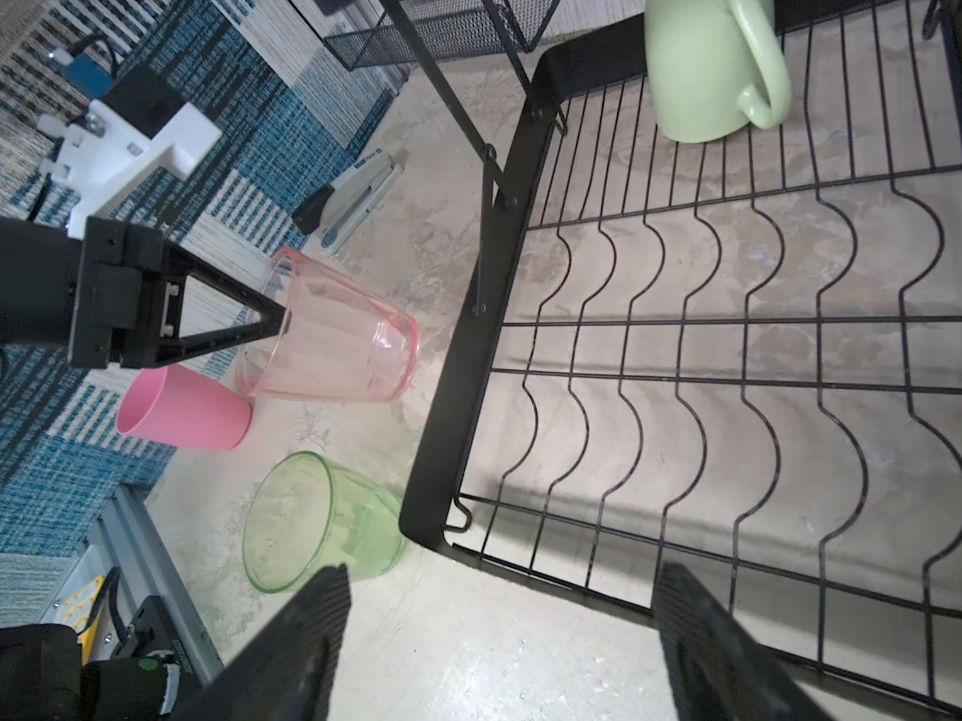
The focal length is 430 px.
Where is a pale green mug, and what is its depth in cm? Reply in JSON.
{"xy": [714, 56], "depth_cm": 28.1}
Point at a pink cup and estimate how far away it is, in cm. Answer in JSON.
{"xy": [181, 410], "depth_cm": 44.5}
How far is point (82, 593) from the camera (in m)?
0.516
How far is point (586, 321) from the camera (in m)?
0.328
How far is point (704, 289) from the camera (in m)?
0.289
